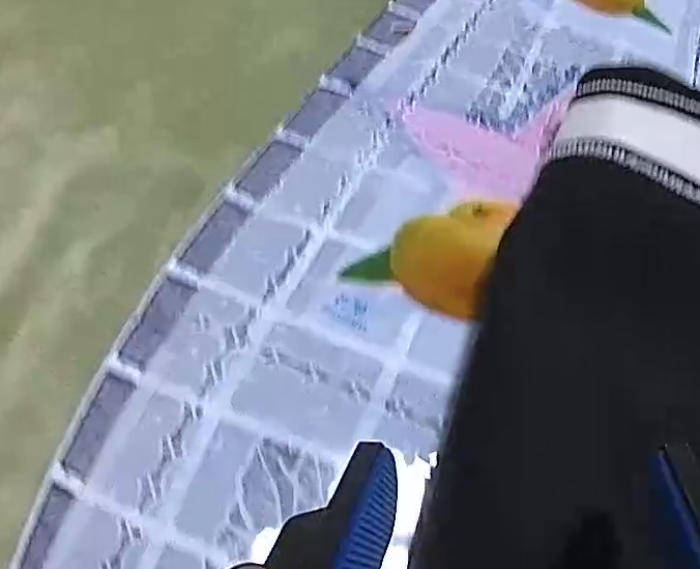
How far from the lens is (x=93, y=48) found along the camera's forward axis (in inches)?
11.83

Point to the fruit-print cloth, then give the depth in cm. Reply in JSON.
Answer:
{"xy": [347, 304], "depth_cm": 20.8}

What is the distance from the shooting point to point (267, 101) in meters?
0.276

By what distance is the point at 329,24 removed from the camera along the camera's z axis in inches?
12.45

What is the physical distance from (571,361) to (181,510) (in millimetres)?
121

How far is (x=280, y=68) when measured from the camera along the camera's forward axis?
29.0cm

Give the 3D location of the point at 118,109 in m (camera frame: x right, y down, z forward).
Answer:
(-0.109, -0.077, 0.271)

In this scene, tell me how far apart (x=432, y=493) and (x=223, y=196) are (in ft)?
0.434

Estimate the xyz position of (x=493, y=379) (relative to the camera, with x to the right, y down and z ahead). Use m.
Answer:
(0.041, 0.028, 0.179)

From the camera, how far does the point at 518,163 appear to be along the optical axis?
0.255m

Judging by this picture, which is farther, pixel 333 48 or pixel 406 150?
pixel 333 48

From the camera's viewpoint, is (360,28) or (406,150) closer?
(406,150)

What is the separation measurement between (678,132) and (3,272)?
10.26 inches

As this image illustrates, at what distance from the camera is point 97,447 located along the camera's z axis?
0.581 feet

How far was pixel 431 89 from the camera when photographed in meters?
0.280

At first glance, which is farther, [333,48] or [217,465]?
[333,48]

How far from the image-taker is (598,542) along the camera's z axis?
0.496 feet

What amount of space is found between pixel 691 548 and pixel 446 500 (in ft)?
0.291
